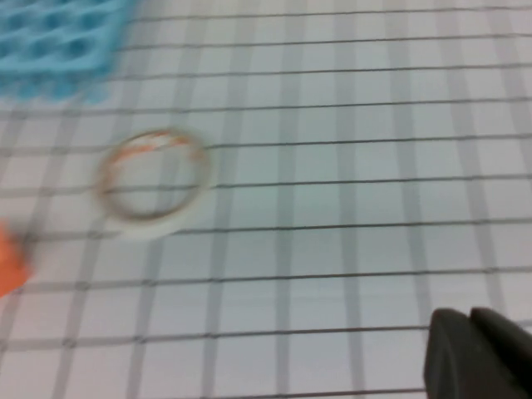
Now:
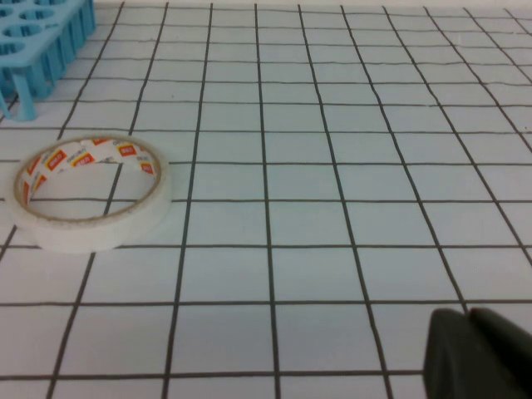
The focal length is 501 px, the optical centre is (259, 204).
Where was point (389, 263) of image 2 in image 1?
[385, 242]
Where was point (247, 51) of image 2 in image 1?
[278, 2]
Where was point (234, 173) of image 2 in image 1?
[266, 155]
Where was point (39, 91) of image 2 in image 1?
[100, 73]
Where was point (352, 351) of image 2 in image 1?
[349, 316]
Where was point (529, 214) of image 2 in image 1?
[509, 191]
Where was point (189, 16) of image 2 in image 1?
out of view
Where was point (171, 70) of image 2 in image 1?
[209, 33]
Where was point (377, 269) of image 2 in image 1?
[375, 248]
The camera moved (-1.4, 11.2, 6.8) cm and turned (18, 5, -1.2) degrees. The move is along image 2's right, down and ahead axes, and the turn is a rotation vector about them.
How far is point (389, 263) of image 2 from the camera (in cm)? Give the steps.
Match in image 1: (385, 242)
Lens distortion: small
With the camera's turn undone = (385, 242) rotated by (-18, -5, 1.2) degrees = (344, 410)
Shift in y = 410 - 263 = 147 px
Pixels from centre = 410 - 204 = 206 px
Depth = (focal length × move down - pixels from centre × move ahead) / shift = (501 × 11.2 - 206 × 6.8) / 147 = (5611.2 - 1400.8) / 147 = 4210.4 / 147 = 28.6 cm
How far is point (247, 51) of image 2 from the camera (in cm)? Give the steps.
Match in image 1: (278, 2)
Lens distortion: small
With the camera's turn undone = (278, 2) rotated by (-18, -5, 1.2) degrees = (236, 169)
Shift in y = 169 - 51 = 118 px
Pixels from centre = 169 - 204 = -35 px
Depth = (focal length × move down - pixels from centre × move ahead) / shift = (501 × 11.2 - (-35) × 6.8) / 118 = (5611.2 - (-238)) / 118 = 5849.2 / 118 = 49.6 cm
